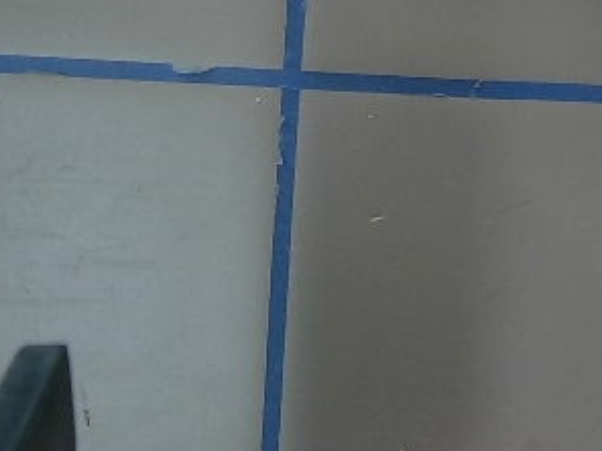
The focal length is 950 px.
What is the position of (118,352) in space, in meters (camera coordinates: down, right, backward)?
(0.069, -0.099, -0.527)

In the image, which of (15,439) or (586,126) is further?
(586,126)

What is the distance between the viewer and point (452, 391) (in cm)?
53.7

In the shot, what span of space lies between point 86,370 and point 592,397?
279 millimetres

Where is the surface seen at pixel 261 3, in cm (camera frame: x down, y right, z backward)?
(-11.7, -2.1, -49.2)

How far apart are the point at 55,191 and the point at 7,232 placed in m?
0.04

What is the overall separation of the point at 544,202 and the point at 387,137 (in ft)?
0.30

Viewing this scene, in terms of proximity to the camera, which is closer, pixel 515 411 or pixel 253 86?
pixel 253 86

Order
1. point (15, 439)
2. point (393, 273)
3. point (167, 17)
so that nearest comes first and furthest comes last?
point (15, 439) → point (167, 17) → point (393, 273)

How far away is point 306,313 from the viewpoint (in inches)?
20.70

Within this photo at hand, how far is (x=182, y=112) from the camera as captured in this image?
19.76 inches

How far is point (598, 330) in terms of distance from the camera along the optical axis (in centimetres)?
53.3

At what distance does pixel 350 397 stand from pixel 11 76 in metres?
0.25

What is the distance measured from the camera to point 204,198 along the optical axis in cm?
51.1

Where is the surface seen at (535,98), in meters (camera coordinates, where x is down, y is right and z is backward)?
(-0.068, 0.126, -0.507)

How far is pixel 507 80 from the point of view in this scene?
50.4 centimetres

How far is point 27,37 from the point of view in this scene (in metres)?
0.49

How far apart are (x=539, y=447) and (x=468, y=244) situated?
0.12 m

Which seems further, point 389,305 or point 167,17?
point 389,305

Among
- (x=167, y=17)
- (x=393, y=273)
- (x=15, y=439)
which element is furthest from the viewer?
(x=393, y=273)

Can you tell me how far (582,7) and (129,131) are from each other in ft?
0.82

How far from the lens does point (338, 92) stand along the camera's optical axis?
1.649 feet

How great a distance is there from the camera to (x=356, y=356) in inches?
20.93
